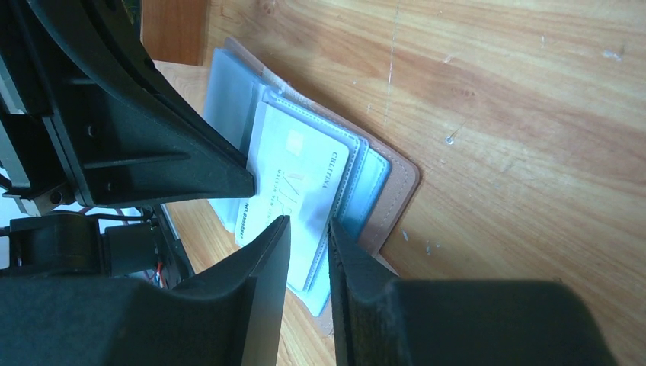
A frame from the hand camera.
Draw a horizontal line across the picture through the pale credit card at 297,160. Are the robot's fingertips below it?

Yes

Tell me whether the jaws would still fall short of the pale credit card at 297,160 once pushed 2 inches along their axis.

No

